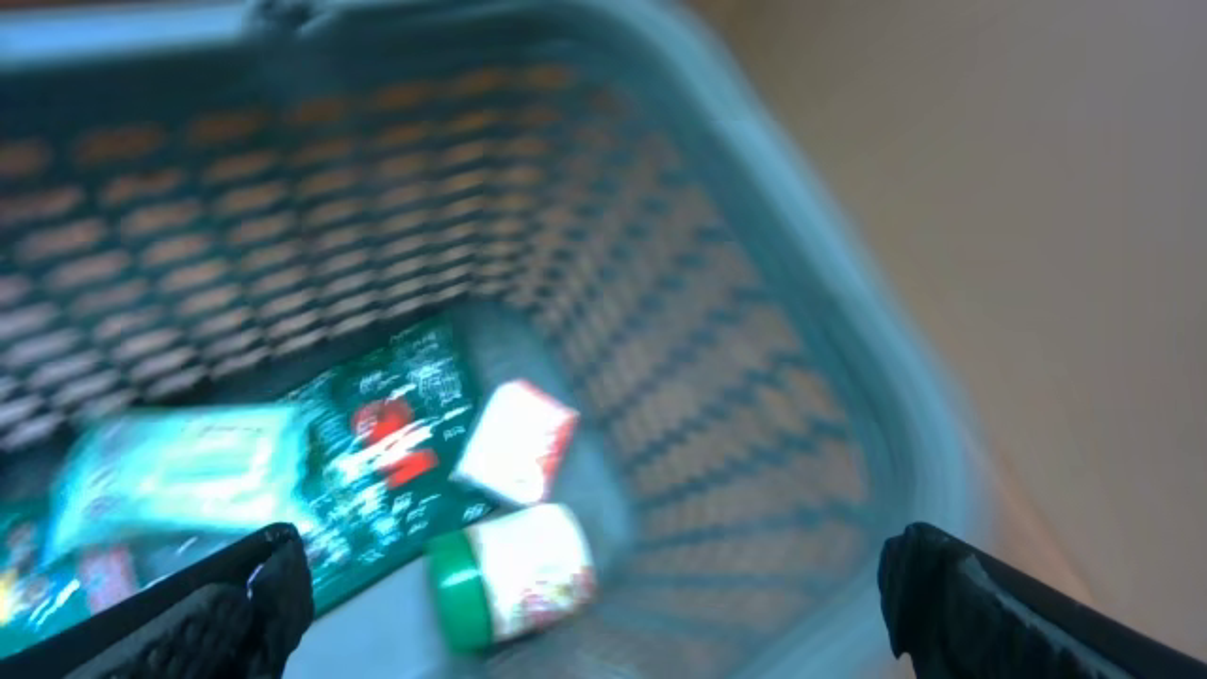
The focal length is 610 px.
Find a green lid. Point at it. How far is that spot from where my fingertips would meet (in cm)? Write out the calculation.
Where the fingertips would meet: pixel (600, 557), depth: about 9.5 cm
Green lid: pixel (462, 610), depth: about 33.1 cm
Ahead = object depth - fingertip depth = 33.1 - 9.5 = 23.6 cm
Right of the fingertips: about -7.7 cm
Down from the fingertips: about 11.2 cm
Straight-line distance = sqrt(ahead^2 + right^2 + down^2) = sqrt(23.6^2 + (-7.7)^2 + 11.2^2) = 27.2 cm
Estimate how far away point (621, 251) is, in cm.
35.9
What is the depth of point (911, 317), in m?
0.626
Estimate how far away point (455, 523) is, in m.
0.388
